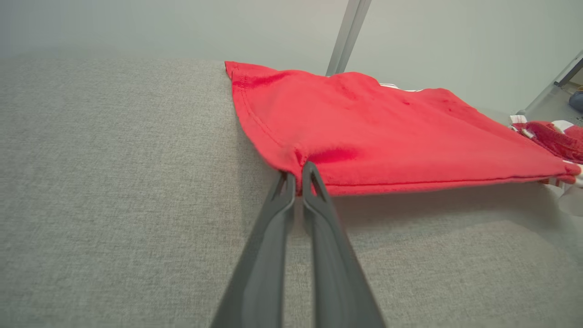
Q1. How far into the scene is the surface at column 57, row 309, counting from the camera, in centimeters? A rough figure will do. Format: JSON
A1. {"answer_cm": 11}

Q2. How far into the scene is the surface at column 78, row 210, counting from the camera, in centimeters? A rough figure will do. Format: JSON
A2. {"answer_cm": 14}

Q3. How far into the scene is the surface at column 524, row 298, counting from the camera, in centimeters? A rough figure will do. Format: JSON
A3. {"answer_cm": 16}

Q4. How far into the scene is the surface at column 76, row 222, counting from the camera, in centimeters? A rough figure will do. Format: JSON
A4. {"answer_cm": 13}

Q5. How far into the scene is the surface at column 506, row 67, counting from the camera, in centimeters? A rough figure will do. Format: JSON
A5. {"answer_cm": 77}

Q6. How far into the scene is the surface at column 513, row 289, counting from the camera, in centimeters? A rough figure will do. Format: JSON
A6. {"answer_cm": 17}

